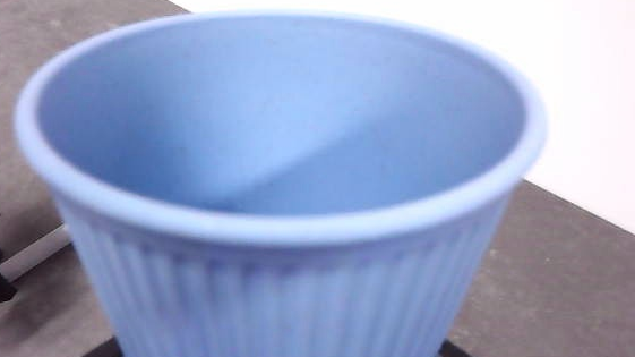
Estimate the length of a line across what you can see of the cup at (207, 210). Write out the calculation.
Real size: about 7.1 cm
Opposite edges: (15, 112), (445, 333)
Apparent size = sqrt((445 - 15)^2 + (333 - 112)^2) = 483 px
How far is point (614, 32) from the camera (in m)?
0.579
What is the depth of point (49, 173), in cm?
6.1
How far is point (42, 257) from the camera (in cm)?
48.5
